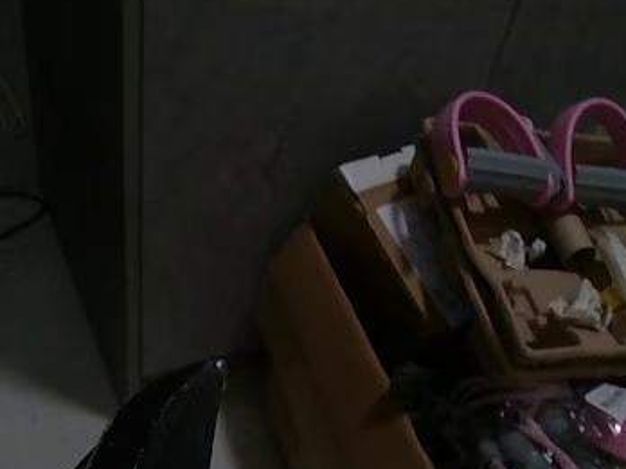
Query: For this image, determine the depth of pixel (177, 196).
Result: Maybe 31.1 in.
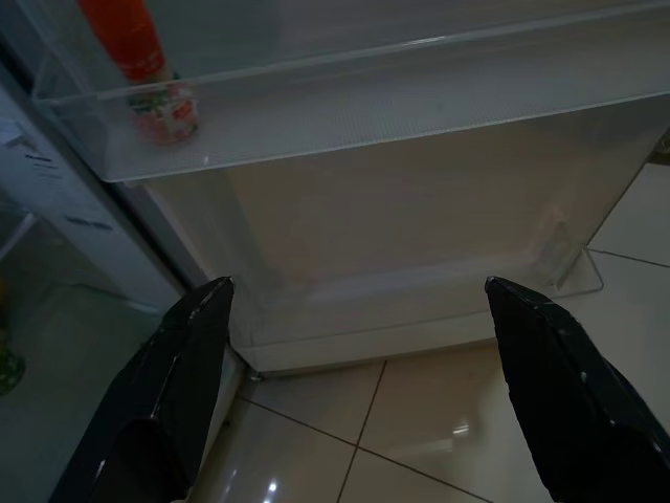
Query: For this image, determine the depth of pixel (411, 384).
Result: Maybe 34.0 in.
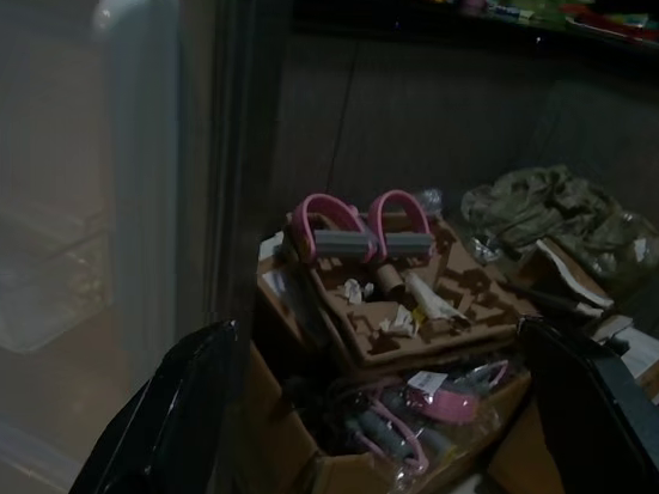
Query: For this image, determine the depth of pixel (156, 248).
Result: Maybe 11.5 in.
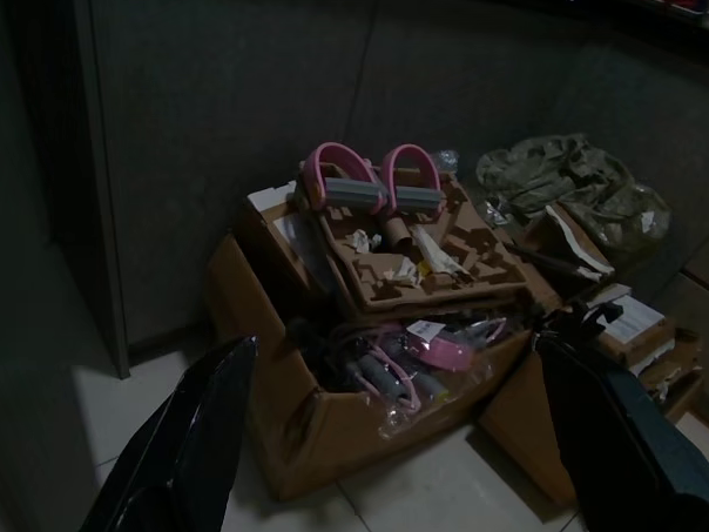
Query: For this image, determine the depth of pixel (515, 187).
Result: Maybe 42.3 in.
